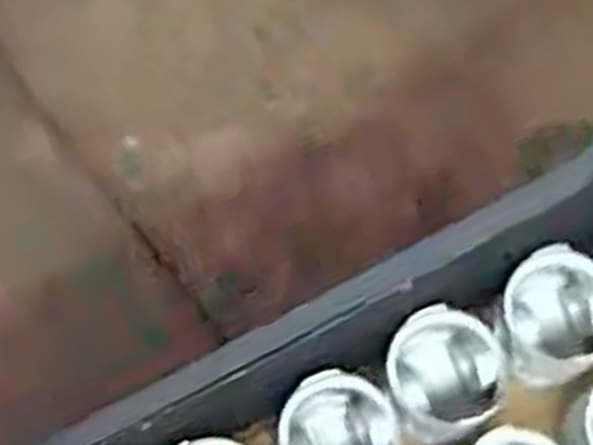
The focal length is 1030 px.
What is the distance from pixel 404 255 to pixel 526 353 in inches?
8.87

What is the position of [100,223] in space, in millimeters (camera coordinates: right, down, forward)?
(-324, 1, 1689)

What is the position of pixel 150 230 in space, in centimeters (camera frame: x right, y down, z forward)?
(-24.1, 1.3, 169.3)

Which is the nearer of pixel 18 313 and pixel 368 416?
pixel 368 416

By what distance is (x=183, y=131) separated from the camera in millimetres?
1718

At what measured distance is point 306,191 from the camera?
1.691 m

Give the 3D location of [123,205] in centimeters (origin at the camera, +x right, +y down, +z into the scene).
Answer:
(-28.6, -2.8, 169.8)

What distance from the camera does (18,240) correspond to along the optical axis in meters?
1.668

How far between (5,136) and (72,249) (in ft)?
0.718

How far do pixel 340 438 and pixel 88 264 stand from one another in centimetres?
82.0

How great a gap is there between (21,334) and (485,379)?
91.6 centimetres

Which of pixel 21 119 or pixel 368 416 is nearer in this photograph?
pixel 368 416

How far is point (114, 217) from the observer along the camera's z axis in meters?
1.693

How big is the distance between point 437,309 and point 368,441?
0.443 ft

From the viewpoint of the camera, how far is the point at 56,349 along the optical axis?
161.9 cm

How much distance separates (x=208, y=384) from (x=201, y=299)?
87.9 centimetres

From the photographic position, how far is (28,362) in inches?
63.18

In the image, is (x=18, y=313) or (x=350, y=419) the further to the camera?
(x=18, y=313)

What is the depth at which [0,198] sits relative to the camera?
1670mm

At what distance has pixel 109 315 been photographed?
5.421ft

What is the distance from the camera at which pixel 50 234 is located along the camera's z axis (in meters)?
1.682
